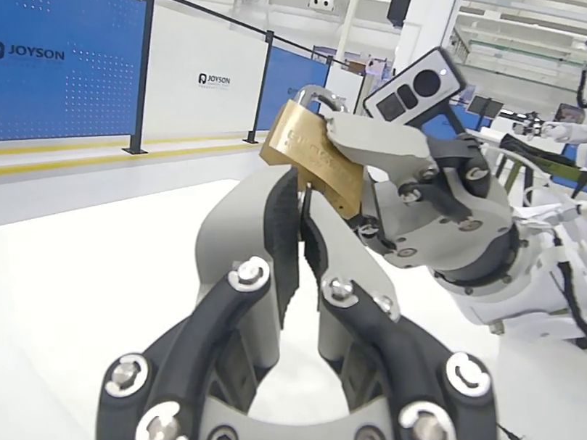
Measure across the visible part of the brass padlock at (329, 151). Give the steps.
Physical size ≈ 4.3 cm
Edges: (279, 111), (362, 178)
Size in the image = √((362 - 279)² + (178 - 111)²) = 107 px
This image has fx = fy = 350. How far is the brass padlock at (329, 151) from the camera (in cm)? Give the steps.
Depth = focal length × physical size / size in the image = 350 × 4.3 / 107 = 14.1 cm
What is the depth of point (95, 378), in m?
0.274
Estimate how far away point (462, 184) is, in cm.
16.3
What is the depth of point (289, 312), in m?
0.415
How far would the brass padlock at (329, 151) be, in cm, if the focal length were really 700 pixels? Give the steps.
Depth = focal length × physical size / size in the image = 700 × 4.3 / 107 = 28.1 cm
